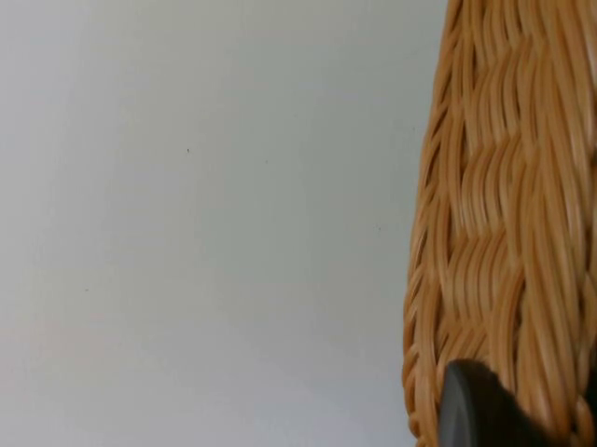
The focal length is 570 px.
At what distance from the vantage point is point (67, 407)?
227mm

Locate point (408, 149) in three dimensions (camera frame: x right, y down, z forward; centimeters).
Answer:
(5.3, -4.2, 28.7)

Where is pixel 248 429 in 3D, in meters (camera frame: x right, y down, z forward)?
(-0.023, 0.086, 0.251)

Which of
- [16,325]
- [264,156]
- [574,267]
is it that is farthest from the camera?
[264,156]

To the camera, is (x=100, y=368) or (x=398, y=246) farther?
(x=398, y=246)

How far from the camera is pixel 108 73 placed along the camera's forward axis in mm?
243

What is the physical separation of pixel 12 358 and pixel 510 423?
0.643 ft

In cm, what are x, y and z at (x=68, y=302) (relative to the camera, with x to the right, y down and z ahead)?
(-9.3, 2.7, 23.0)

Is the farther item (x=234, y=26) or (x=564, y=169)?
(x=234, y=26)

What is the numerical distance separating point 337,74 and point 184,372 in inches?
6.17

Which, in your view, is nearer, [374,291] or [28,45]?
[28,45]

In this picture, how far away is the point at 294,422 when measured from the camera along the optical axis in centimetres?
25.9

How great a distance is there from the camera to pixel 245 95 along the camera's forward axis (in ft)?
0.864

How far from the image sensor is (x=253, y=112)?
0.264 metres

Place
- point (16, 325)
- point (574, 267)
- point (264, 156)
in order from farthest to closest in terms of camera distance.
point (264, 156) → point (16, 325) → point (574, 267)

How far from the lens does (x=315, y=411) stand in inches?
10.33

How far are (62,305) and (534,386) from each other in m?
0.188

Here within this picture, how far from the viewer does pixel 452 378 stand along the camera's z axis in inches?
4.33

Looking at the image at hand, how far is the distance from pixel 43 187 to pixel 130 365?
8.0 centimetres

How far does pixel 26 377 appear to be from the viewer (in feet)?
0.731

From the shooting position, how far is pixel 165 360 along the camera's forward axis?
242 millimetres
